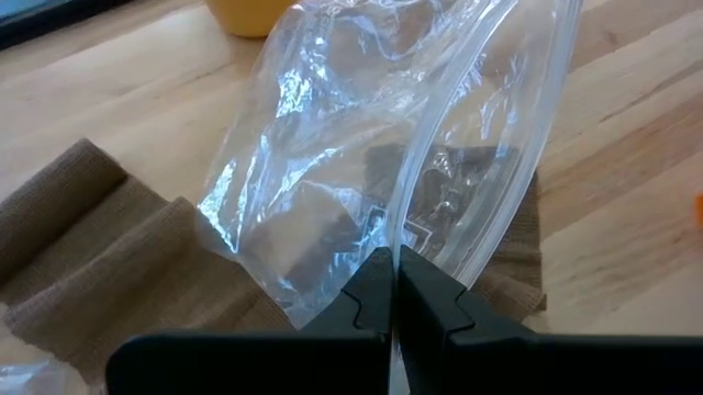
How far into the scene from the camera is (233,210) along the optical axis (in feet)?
0.691

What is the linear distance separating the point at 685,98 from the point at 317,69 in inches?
9.34

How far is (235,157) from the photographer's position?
23.3cm

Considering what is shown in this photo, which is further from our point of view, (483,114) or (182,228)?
(483,114)

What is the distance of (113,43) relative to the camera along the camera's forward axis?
329 mm

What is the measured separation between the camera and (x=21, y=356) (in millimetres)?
182

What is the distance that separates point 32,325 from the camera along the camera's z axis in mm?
174

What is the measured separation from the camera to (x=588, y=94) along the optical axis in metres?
0.230

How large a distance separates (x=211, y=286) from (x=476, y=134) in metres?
0.175

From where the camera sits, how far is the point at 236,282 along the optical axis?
0.188m

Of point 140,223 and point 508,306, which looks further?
point 140,223

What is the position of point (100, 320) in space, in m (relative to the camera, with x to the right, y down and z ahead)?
(-0.131, 0.062, 0.182)

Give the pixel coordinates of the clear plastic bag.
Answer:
(385,132)

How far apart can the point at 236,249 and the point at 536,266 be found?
0.158 metres

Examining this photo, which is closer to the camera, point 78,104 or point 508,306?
point 508,306

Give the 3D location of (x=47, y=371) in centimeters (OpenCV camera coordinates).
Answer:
(-15.2, 8.5, 17.5)

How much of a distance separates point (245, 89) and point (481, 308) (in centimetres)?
25.1

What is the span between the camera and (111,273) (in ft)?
0.613
